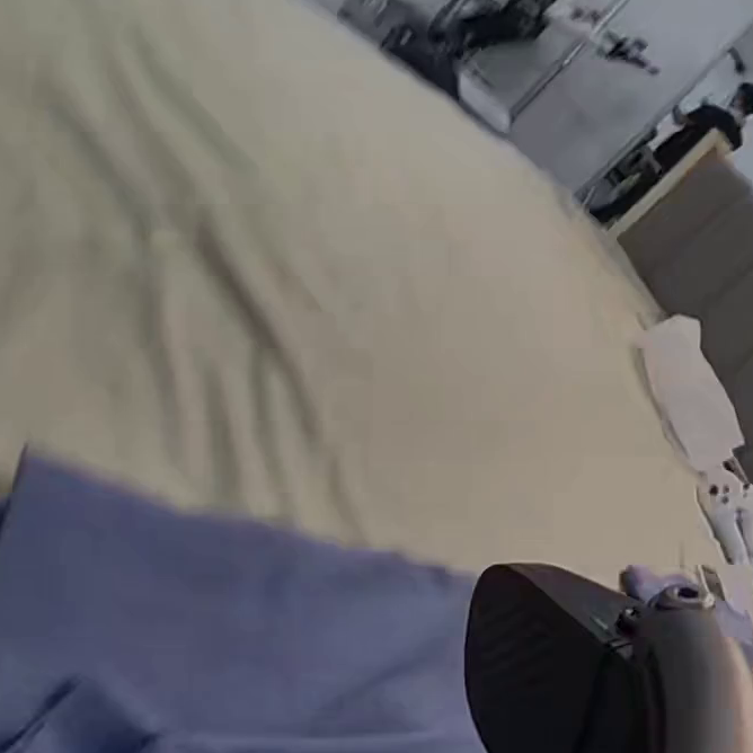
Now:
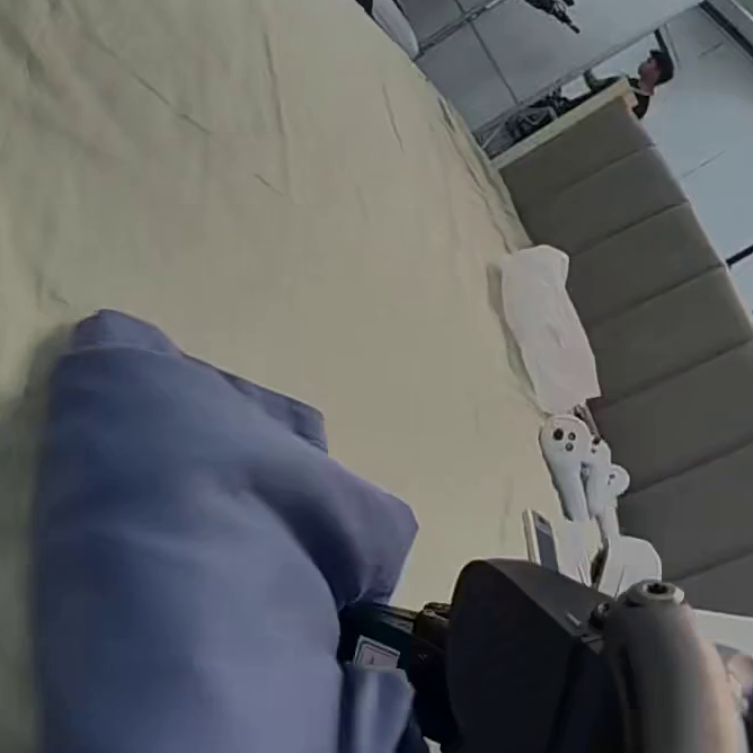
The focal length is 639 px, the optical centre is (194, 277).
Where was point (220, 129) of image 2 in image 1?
[429, 311]
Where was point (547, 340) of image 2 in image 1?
[692, 405]
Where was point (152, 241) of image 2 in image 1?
[422, 430]
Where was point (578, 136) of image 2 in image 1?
[684, 193]
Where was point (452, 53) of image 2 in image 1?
[542, 117]
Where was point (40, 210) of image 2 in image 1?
[357, 431]
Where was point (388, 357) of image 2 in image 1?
[579, 467]
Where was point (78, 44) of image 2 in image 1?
[327, 274]
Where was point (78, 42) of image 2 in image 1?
[326, 272]
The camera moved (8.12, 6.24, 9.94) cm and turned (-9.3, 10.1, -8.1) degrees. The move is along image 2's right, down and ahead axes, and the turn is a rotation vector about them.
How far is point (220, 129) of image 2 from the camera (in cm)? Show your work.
Same point in image 1: (429, 311)
Lens distortion: too large to triangulate
Depth by eye ~ 40.6 cm
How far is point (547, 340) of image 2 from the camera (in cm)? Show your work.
Same point in image 1: (692, 405)
Lens distortion: too large to triangulate
Depth by eye ~ 73.0 cm
